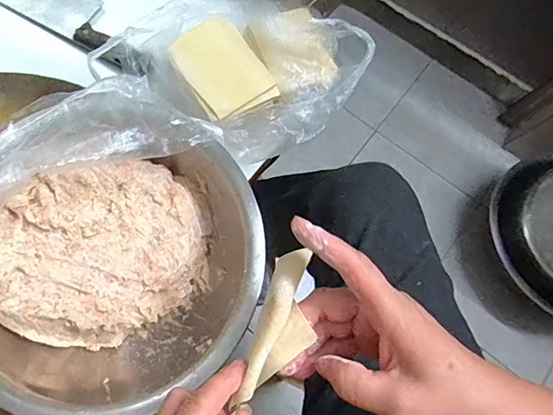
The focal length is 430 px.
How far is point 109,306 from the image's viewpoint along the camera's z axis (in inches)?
13.72

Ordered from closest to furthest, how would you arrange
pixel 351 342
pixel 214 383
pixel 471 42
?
pixel 214 383
pixel 351 342
pixel 471 42

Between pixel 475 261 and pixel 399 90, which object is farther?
pixel 399 90

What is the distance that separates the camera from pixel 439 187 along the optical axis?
4.011 ft

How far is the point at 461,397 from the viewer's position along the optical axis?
0.847 feet

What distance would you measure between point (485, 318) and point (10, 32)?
1140 mm

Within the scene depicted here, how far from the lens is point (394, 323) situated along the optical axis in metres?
0.26

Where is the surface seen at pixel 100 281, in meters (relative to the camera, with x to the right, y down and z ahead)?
(-0.151, 0.063, 0.349)

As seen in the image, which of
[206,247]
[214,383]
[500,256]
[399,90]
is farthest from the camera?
[399,90]

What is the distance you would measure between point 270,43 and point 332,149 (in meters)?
0.69

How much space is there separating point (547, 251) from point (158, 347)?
903 mm

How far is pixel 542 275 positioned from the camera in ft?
3.50

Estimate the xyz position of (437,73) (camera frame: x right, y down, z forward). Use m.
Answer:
(0.457, -0.397, 1.377)

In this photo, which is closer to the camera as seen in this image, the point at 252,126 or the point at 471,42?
the point at 252,126

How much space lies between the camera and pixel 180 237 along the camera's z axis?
38.3cm

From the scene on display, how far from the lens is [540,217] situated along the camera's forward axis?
3.584 feet

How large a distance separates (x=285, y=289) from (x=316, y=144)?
0.91 m

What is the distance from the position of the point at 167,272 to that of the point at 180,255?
0.02m

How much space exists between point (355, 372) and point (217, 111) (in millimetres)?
279

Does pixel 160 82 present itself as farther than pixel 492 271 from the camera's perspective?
No

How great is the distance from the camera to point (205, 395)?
10.10 inches

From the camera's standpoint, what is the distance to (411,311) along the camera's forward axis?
0.27 meters

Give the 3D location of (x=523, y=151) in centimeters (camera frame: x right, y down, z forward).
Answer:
(66.1, -15.6, 134.5)
